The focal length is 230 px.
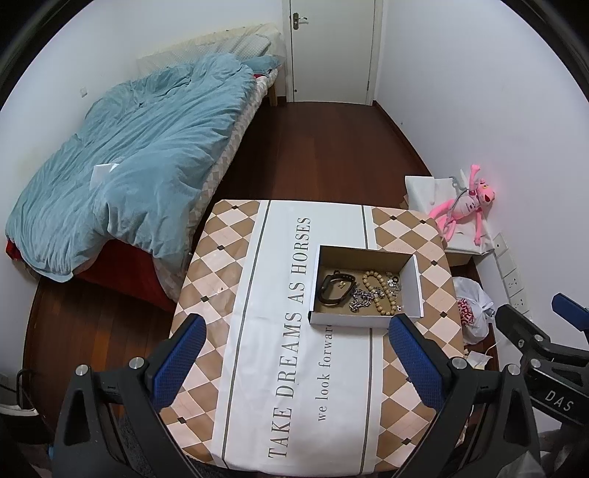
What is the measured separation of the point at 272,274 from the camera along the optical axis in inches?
17.02

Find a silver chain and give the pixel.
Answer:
(360, 300)

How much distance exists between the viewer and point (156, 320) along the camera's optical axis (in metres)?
0.826

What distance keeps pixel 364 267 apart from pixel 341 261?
0.050m

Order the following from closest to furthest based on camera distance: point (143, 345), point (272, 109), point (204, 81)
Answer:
point (143, 345) < point (204, 81) < point (272, 109)

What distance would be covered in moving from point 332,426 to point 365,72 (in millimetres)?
2603

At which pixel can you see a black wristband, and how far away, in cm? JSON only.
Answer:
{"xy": [333, 290], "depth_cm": 40.9}

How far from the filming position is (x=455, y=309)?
36.9 centimetres

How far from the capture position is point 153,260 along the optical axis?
47.1 cm

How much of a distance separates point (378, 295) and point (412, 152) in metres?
1.473

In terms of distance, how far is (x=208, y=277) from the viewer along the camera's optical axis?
429mm

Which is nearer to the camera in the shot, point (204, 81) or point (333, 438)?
point (333, 438)

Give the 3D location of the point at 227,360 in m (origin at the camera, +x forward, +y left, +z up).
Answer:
(0.338, 0.117, -0.189)

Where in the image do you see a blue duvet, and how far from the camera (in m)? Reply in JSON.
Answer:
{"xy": [140, 168], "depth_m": 0.403}

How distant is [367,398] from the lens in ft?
0.973

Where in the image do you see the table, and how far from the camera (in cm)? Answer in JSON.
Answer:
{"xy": [228, 279], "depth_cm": 42.6}

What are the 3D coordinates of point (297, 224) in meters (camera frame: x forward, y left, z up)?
(0.501, -0.004, 0.057)

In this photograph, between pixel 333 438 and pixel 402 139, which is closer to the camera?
pixel 333 438

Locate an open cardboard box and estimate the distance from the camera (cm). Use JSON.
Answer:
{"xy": [412, 290], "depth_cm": 35.1}

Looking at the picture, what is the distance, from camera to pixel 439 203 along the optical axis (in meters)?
0.885

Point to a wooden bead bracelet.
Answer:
(381, 294)

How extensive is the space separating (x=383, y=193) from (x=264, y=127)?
45.25 inches

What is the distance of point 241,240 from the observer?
0.478 meters
